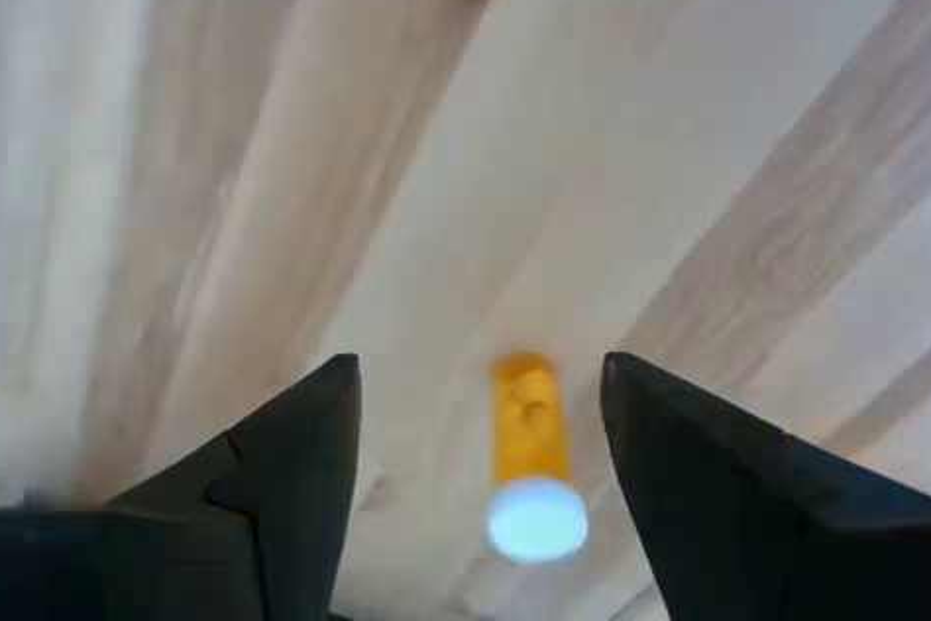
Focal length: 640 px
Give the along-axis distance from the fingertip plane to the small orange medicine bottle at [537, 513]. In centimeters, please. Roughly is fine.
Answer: About 4 centimeters
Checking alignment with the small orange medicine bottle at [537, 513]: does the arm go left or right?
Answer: Right
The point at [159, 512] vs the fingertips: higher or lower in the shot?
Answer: Lower
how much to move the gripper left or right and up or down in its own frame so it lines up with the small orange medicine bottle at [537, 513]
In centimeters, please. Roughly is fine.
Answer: 2 centimeters to the right; 6 centimeters down
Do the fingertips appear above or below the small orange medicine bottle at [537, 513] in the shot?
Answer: Above
